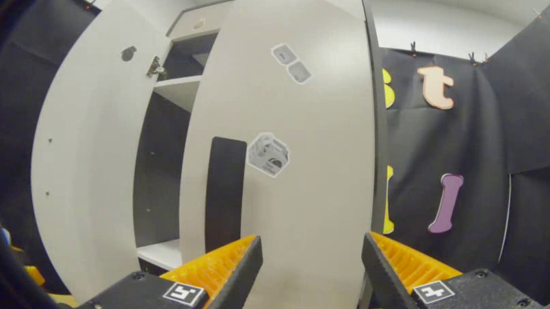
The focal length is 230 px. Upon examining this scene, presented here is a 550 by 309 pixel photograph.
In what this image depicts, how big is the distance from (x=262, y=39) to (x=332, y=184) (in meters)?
0.244

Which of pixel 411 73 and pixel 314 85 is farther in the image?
pixel 411 73

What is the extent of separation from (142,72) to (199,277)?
48.8cm

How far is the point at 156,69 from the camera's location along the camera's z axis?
0.434m

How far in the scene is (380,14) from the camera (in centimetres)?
98.9

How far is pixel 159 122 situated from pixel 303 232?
0.457 meters

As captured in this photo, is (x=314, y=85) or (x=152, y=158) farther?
(x=152, y=158)

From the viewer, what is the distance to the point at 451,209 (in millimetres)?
650

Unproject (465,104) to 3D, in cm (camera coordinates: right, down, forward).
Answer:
(80.5, -24.8, 65.2)

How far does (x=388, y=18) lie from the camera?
0.950 meters

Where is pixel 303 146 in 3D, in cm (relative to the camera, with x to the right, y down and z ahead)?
(3.5, -1.1, 27.1)

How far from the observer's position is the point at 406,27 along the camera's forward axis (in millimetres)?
876

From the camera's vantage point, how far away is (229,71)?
25.0cm

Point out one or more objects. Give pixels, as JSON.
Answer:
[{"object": "black handle", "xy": [223, 194]}]

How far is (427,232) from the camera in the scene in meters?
0.681

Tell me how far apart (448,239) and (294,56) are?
0.961 metres

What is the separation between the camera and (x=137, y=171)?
0.440 m

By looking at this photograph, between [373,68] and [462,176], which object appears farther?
[462,176]
